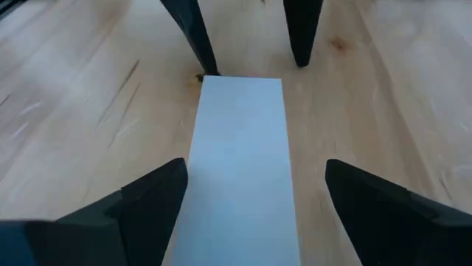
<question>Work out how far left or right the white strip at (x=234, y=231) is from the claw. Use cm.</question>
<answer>Left: 1.1 cm</answer>
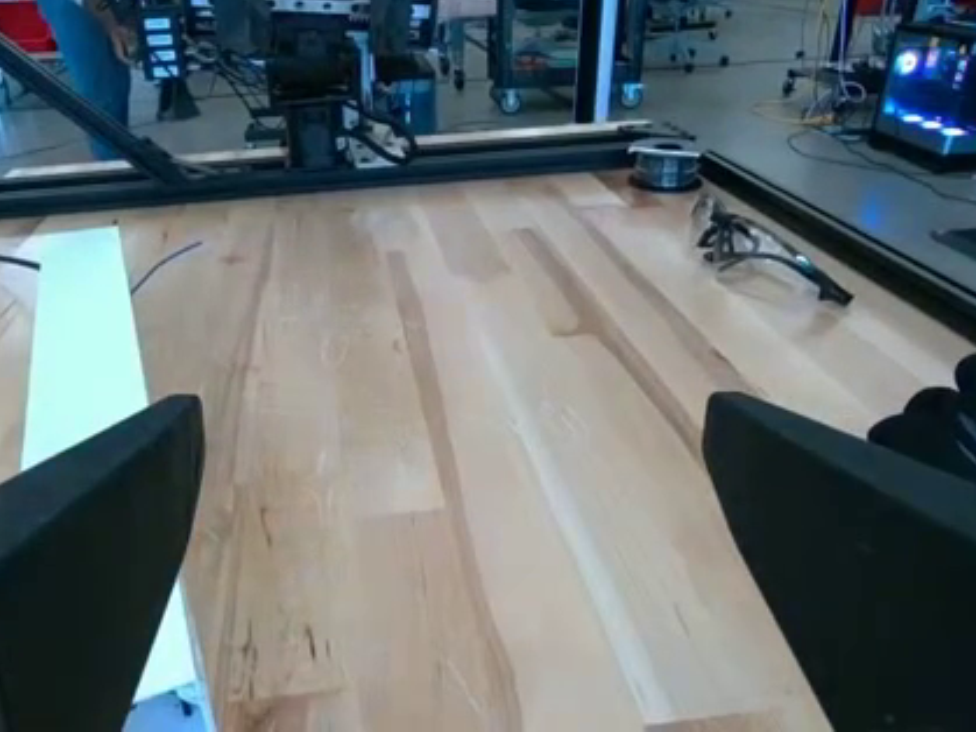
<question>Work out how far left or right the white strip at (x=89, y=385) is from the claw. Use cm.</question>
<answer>Left: 14.3 cm</answer>
